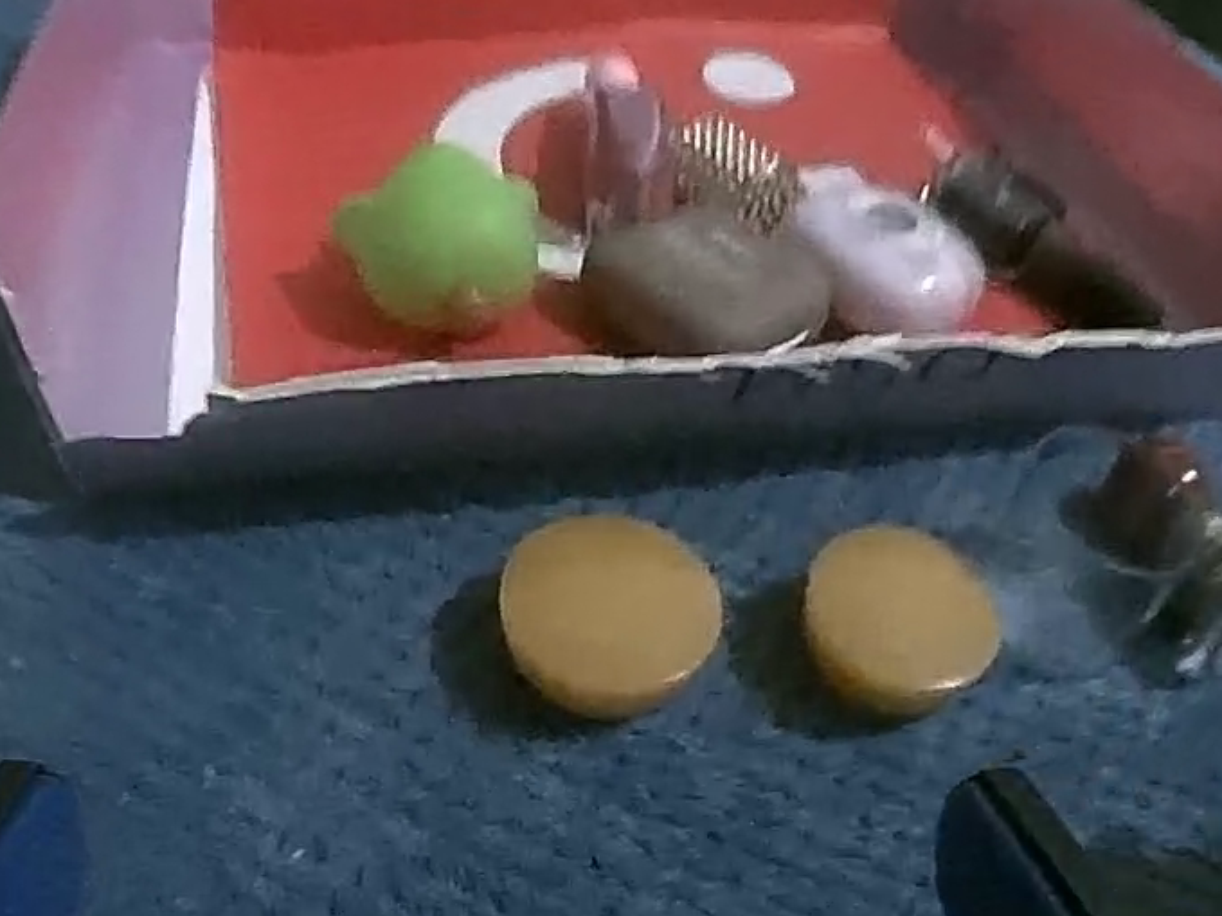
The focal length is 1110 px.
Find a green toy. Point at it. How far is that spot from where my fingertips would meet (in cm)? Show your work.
Where the fingertips would meet: pixel (504, 757), depth: about 13.1 cm
Green toy: pixel (434, 231), depth: about 23.2 cm
Ahead = object depth - fingertip depth = 23.2 - 13.1 = 10.1 cm
Right of the fingertips: about -1.5 cm
Down from the fingertips: about -8.5 cm
Total distance = sqrt(ahead^2 + right^2 + down^2) = sqrt(10.1^2 + (-1.5)^2 + (-8.5)^2) = 13.3 cm
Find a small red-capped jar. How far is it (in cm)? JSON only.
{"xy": [1181, 555], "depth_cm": 19.9}
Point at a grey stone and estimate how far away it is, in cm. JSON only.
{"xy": [704, 285], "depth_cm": 24.2}
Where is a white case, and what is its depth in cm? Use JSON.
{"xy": [893, 258], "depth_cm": 25.2}
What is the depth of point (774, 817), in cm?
17.4
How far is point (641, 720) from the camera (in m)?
0.187
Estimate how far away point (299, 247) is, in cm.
27.5
